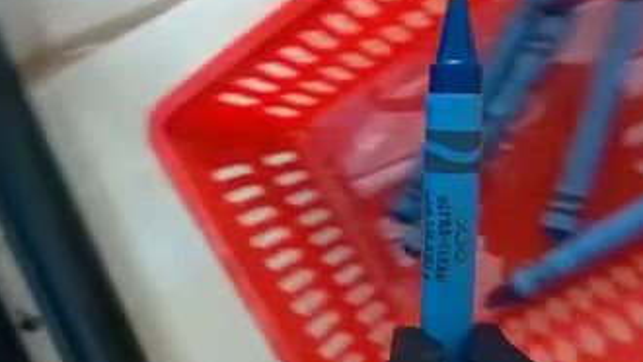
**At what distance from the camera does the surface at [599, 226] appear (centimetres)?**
17.6 cm.

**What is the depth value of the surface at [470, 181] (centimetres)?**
9.3 cm.

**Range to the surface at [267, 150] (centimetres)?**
20.0 cm.

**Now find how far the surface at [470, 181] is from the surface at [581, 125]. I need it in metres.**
0.102 m.

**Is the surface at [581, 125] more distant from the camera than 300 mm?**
No.

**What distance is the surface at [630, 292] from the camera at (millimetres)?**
161 mm.

